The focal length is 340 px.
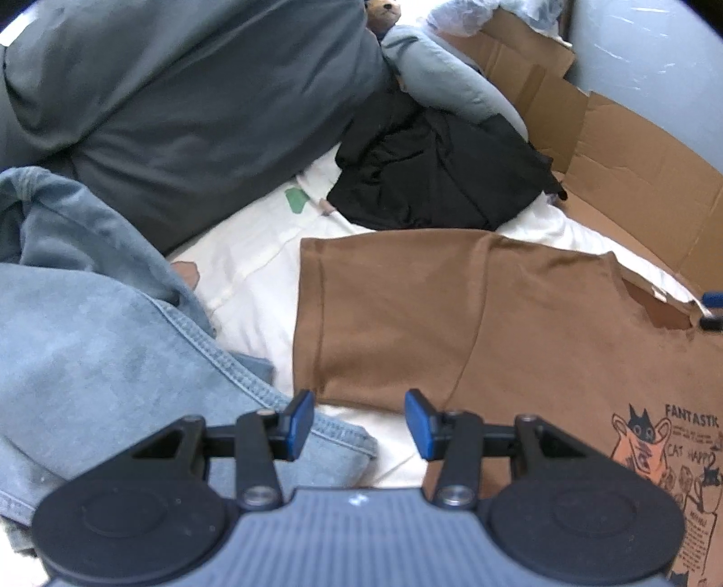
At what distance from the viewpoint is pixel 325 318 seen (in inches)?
11.16

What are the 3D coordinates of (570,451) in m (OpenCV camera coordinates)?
(0.056, 0.037, 0.070)

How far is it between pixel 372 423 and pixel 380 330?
0.251ft

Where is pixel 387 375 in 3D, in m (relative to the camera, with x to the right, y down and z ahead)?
(0.021, 0.049, 0.248)

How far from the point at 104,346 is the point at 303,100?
35.7 cm

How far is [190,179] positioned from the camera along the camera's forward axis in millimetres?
328

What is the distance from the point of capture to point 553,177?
1.543 feet

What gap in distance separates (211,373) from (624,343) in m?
0.37

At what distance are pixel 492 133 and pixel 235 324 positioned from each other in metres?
0.38

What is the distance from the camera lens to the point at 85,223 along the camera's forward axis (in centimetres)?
18.6

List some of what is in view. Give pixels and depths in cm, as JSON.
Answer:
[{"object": "brown T-shirt", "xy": [520, 316], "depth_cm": 28.6}, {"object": "white sheet", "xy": [253, 280], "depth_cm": 32.3}, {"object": "black garment", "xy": [434, 181], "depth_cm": 35.5}, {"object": "grey neck pillow", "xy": [452, 86], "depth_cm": 35.4}, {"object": "dark grey duvet", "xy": [181, 104], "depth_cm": 28.3}]

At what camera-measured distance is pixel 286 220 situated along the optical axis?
1.261 ft

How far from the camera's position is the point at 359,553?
0.04 meters

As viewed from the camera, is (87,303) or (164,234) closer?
(87,303)

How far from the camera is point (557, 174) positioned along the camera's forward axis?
542 millimetres

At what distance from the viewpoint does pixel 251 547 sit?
0.04m

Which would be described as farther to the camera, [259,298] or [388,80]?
[388,80]

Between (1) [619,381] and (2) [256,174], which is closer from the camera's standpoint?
(1) [619,381]
